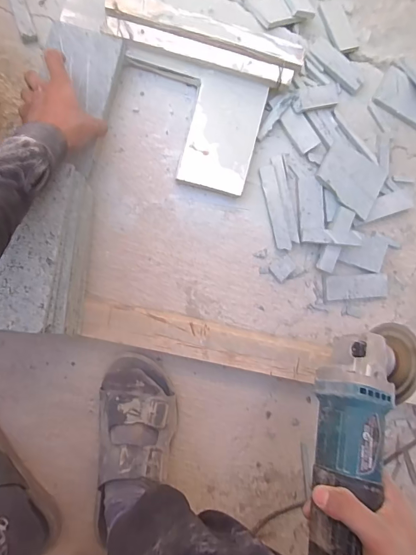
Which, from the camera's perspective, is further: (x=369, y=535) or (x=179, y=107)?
(x=179, y=107)

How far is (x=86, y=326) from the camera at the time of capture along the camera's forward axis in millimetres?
480

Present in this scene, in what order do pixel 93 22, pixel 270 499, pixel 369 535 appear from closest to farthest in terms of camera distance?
1. pixel 369 535
2. pixel 93 22
3. pixel 270 499

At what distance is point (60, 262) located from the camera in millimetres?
405

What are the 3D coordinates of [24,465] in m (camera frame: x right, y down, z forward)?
(-0.258, 0.262, 0.507)

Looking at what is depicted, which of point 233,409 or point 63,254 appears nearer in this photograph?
point 63,254

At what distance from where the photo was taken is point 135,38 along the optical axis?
0.49m

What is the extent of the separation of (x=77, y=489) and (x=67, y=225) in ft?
1.24

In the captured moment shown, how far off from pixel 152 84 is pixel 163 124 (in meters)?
0.06

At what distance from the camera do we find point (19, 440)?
1.665 ft

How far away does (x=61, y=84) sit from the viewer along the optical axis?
408 mm

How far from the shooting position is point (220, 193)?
554mm

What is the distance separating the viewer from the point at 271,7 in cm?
58.3

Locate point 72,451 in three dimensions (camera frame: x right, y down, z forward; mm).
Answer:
(-196, 248, 523)

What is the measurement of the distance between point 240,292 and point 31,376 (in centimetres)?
32.6

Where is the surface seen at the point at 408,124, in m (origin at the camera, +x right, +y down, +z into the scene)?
(0.327, -0.252, 0.614)

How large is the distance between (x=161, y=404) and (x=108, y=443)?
3.19 inches

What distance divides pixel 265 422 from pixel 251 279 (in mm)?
216

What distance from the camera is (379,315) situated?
0.61 metres

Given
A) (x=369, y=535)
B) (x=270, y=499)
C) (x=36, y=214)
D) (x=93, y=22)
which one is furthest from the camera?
(x=270, y=499)

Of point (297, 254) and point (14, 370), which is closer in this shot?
point (14, 370)

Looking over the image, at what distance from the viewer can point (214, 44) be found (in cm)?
51.0

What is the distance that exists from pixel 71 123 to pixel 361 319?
0.51 m
